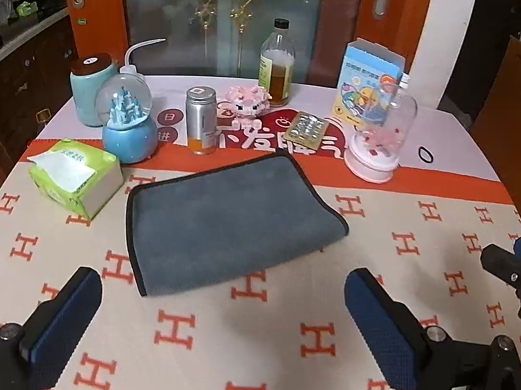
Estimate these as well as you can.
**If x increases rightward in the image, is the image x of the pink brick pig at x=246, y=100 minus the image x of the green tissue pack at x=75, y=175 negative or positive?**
positive

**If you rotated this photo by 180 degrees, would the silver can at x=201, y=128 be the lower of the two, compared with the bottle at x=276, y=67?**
no

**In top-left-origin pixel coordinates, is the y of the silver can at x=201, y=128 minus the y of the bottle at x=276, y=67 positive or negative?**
positive

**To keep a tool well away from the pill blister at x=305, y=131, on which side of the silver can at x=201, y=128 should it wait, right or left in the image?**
left

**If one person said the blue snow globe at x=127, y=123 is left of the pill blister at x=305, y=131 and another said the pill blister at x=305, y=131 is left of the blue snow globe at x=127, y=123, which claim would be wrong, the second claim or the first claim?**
the second claim

